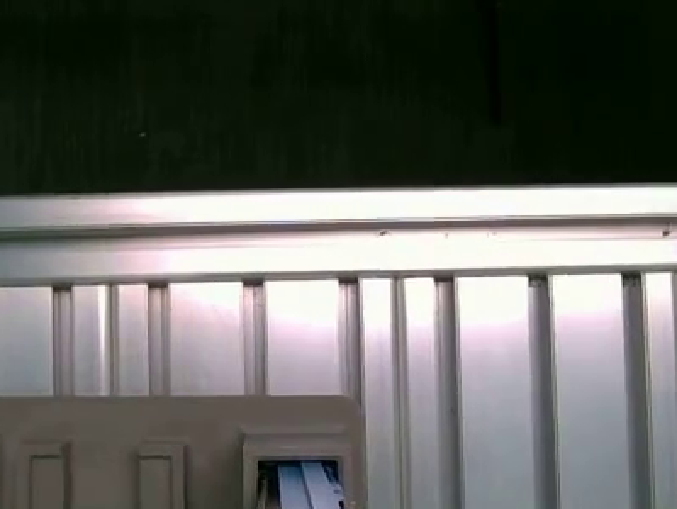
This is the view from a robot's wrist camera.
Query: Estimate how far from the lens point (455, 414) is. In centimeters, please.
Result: 28.0
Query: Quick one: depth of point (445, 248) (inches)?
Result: 11.4
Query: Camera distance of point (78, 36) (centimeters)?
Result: 110.6
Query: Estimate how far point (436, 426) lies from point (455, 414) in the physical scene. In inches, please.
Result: 0.4
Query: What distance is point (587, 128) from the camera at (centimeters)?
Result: 116.9
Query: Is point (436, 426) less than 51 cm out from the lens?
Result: Yes
